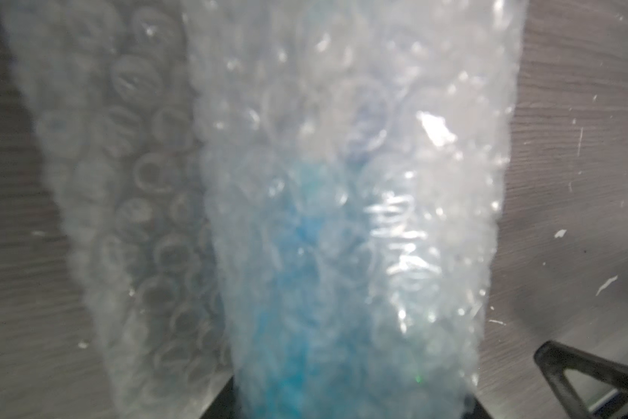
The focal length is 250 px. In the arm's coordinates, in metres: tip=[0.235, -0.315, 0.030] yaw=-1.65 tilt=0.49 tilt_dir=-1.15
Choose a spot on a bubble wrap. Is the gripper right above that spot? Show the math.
Bubble wrap: pixel (101, 73)
Going straight down, the gripper lands at: (320, 335)
Error right in the image ≈ -0.058 m
Error up in the image ≈ 0.090 m
Image right, in the arm's axes = (cos(yaw), sin(yaw)) = (cos(-1.65), sin(-1.65)) = (-0.079, -0.997)
Image up, in the arm's axes = (-sin(yaw), cos(yaw)) = (0.997, -0.079)
Move = error right * image right + error up * image up = -0.058 * (-0.079, -0.997) + 0.090 * (0.997, -0.079) = (0.094, 0.051) m
Goal = tip + move = (0.235, -0.315) + (0.094, 0.051) = (0.329, -0.264) m
Length of the move = sqrt(0.094^2 + 0.051^2) = 0.107 m
Lined up (within 0.02 m)? 0.107 >= 0.02, so no
